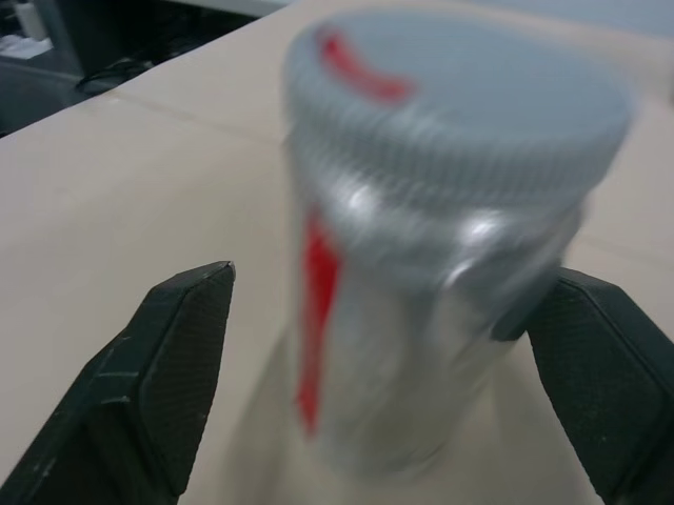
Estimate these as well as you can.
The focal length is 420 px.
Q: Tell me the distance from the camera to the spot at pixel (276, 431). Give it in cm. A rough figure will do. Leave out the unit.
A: 12
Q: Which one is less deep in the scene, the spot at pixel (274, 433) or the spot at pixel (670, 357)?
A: spot at pixel (670, 357)
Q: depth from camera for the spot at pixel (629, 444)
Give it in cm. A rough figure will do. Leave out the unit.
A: 6
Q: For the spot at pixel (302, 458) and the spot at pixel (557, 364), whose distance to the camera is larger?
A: spot at pixel (302, 458)
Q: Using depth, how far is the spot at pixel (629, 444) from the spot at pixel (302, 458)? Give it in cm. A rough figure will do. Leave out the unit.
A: 8
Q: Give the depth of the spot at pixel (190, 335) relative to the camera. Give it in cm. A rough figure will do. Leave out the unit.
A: 7
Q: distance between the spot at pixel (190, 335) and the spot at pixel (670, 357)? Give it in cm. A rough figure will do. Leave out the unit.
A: 8
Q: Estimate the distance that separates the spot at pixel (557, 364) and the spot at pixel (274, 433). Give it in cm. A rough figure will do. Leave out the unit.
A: 8
